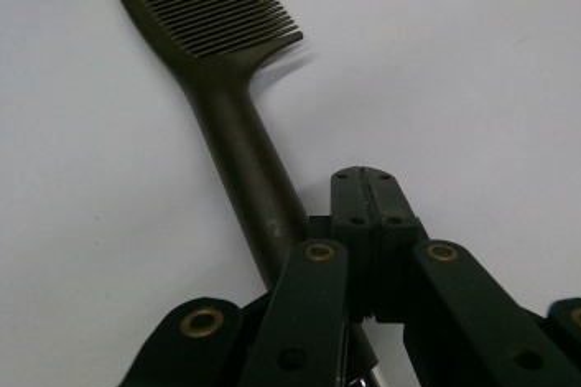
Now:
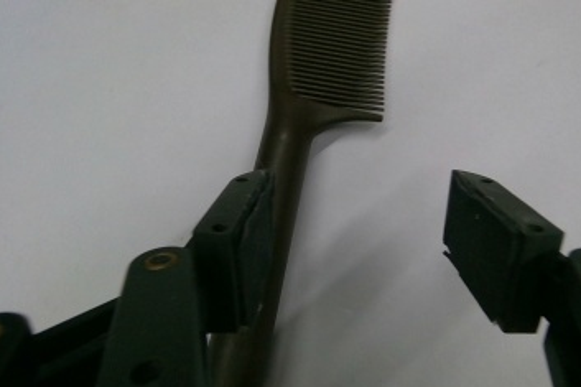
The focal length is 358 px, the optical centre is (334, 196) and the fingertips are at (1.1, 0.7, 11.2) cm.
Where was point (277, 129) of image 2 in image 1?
[208, 96]
